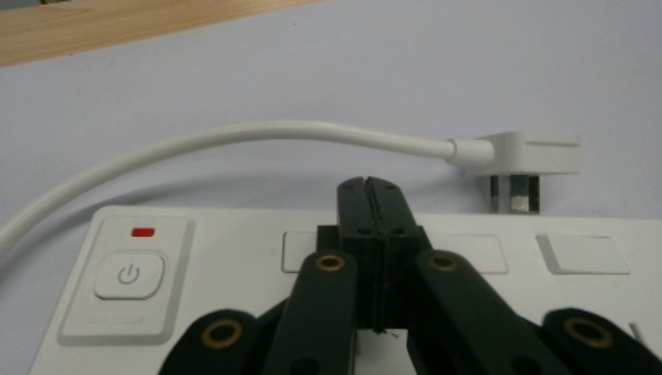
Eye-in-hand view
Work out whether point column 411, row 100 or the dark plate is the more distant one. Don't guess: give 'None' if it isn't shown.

None

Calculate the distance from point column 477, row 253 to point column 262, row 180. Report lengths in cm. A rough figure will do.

About 9cm apart.

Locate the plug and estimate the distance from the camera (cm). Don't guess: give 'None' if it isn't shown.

column 521, row 154, 13cm

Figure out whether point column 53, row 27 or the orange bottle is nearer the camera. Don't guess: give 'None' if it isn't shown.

None

